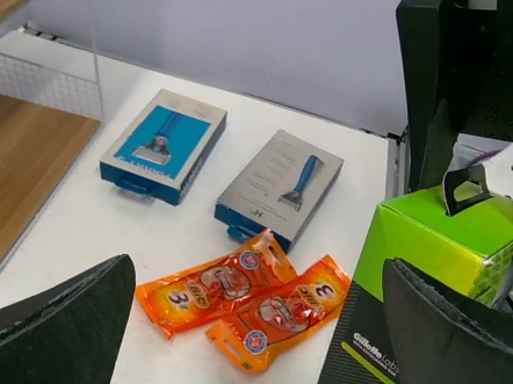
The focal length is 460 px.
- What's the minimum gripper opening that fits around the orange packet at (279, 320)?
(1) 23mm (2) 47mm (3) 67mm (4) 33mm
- (3)
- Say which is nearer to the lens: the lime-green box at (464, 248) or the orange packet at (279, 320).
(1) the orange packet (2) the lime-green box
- (2)
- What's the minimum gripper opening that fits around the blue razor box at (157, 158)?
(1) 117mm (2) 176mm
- (1)
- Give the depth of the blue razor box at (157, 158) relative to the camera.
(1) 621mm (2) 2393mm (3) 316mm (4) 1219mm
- (1)
